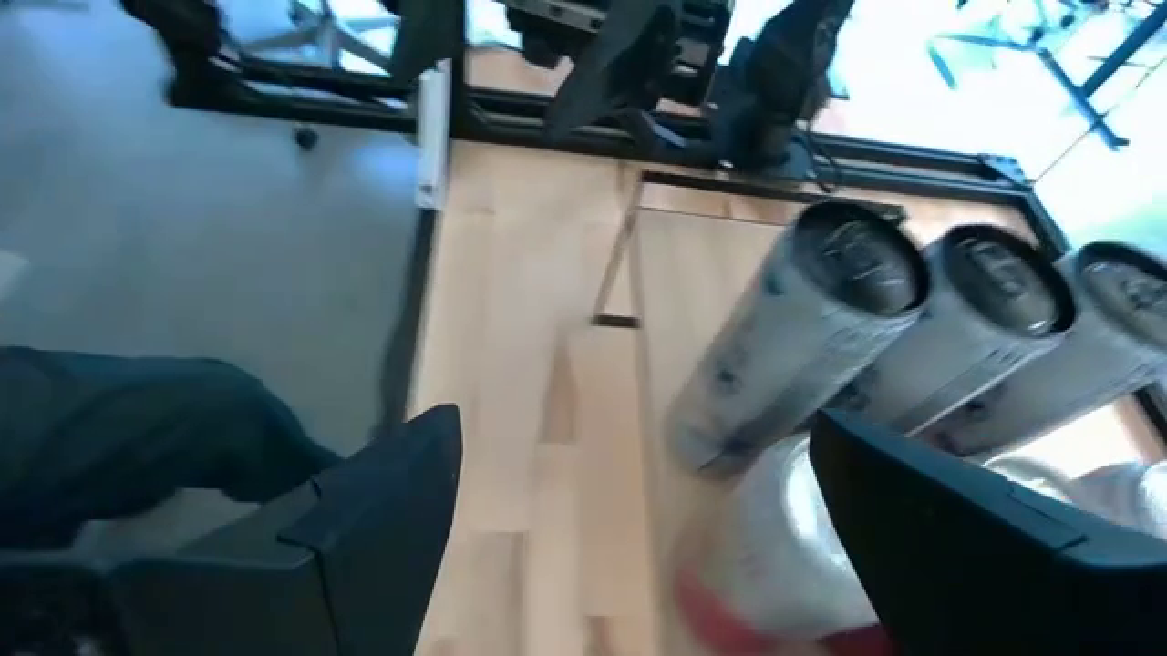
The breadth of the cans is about 5.4 cm.
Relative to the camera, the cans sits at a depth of 21.7 cm.
